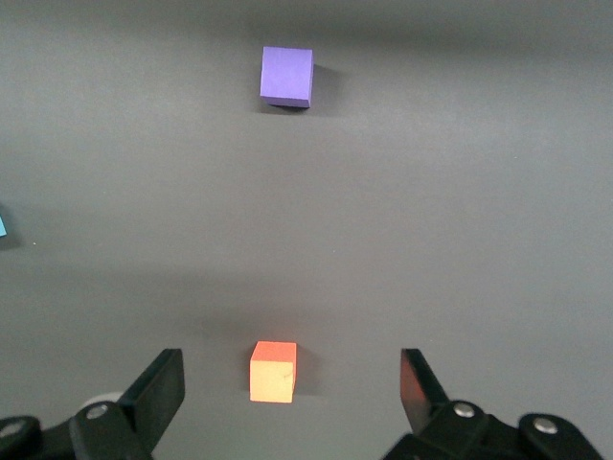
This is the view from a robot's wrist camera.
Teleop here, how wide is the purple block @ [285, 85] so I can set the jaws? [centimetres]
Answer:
Approximately 6.3 centimeters.
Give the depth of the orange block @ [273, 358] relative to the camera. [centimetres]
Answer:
52.6 centimeters, roughly.
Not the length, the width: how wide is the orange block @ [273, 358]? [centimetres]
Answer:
The orange block @ [273, 358]: about 6.3 centimeters.
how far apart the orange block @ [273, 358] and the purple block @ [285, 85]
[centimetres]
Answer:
Close to 37.0 centimeters.
